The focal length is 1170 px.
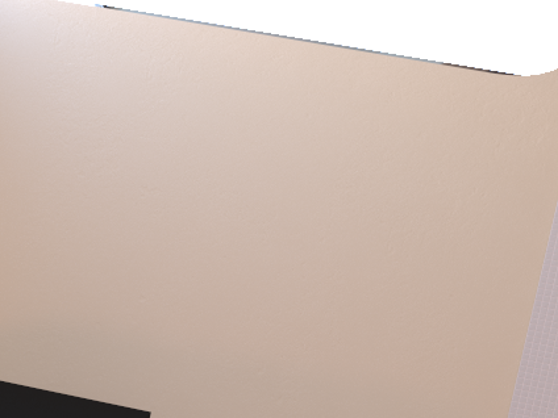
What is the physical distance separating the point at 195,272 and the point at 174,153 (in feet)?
1.22

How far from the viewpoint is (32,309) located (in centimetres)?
353

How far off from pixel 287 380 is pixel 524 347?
0.70 m

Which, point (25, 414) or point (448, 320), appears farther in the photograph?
point (448, 320)

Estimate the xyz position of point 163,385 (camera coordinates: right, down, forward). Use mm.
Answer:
(-349, 538, 3514)

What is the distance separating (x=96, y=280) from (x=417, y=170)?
103 centimetres

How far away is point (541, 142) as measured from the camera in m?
3.56

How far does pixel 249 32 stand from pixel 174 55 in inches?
9.6

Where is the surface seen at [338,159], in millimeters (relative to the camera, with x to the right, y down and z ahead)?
(178, -148, 3562)

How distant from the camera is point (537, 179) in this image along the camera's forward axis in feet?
11.7

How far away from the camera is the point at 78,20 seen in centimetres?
362

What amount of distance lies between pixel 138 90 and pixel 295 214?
0.62 meters

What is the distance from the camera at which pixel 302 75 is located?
3590 millimetres

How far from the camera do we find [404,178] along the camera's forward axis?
11.7 ft

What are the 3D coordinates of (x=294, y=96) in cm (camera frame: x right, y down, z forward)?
(4, -34, 358)

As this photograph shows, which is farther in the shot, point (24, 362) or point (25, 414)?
point (24, 362)

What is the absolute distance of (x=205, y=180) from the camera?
3560mm

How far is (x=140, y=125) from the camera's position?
358 cm

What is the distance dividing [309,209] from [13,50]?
1.05 metres

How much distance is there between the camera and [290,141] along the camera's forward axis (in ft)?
11.7
